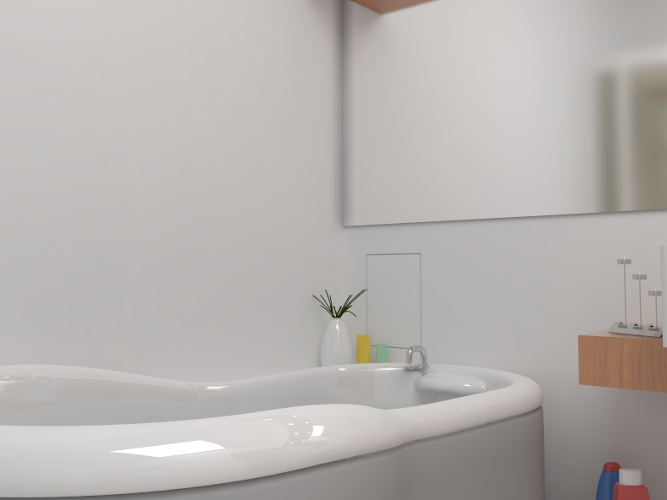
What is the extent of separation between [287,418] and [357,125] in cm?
183

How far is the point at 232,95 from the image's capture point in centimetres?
240

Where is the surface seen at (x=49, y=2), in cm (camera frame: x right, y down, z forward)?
(-73, -64, 191)

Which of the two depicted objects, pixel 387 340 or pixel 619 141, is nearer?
pixel 619 141

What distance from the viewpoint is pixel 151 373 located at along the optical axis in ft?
7.01

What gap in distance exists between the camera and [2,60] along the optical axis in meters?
1.81

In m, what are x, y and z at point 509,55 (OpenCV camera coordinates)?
(0.57, -0.63, 2.40)

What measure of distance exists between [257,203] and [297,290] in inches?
13.8

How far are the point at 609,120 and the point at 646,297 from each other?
52cm

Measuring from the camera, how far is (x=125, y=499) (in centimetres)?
96

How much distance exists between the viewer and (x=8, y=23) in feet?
5.98

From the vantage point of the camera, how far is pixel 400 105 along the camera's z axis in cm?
267

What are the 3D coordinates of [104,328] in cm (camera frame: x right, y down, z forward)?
(-62, 21, 202)

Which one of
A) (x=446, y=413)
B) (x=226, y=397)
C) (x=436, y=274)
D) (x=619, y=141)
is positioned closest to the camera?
(x=446, y=413)

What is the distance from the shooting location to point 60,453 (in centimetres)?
96

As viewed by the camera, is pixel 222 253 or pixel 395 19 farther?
pixel 395 19

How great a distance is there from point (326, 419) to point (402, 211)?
5.12 ft

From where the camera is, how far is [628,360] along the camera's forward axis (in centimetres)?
181

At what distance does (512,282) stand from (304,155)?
2.79ft

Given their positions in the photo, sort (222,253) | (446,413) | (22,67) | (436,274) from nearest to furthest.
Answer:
1. (446,413)
2. (22,67)
3. (222,253)
4. (436,274)

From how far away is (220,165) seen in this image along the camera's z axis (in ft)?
7.72

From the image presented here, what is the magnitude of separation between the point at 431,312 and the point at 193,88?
109cm

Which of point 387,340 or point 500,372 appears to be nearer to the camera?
point 500,372
